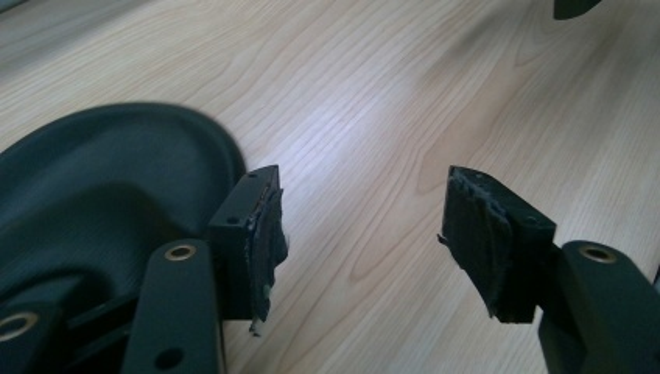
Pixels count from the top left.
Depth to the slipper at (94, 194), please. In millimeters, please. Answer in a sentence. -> The distance between the lens and the slipper at (94, 194) is 151 mm.
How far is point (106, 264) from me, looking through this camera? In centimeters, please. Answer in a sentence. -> Along the camera's viewing axis, point (106, 264) is 13.0 cm out.
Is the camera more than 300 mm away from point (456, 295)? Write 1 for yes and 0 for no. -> 0
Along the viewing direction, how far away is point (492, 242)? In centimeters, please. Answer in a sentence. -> The distance between the lens and point (492, 242) is 7.9 cm.
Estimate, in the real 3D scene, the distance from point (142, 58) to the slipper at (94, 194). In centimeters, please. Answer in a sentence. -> The actual distance between point (142, 58) and the slipper at (94, 194) is close to 8.2 cm.
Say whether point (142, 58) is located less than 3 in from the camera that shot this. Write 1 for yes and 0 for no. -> 0
